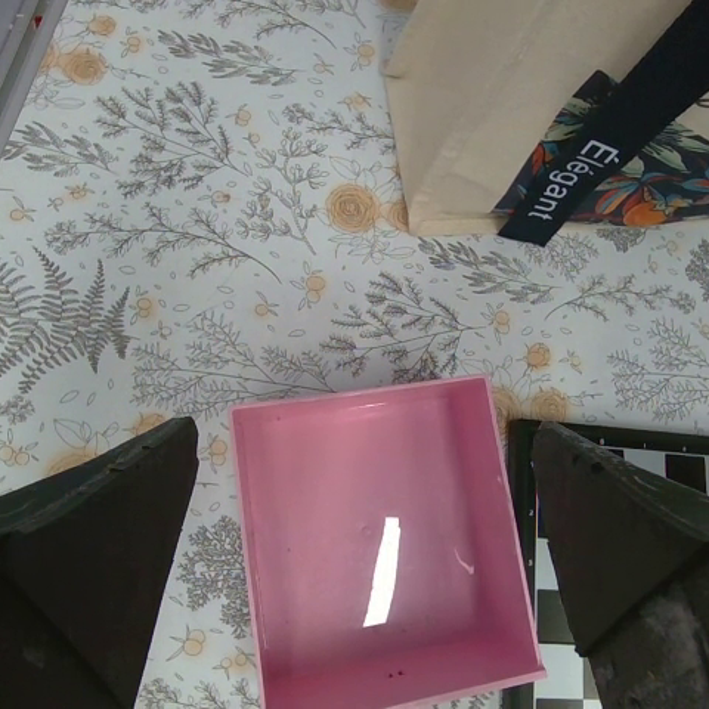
Looking at this photo, what's the depth of the pink tray at (390, 601)?
36.5 centimeters

Is the pink tray at (390, 601) on the gripper's right or left side?
right

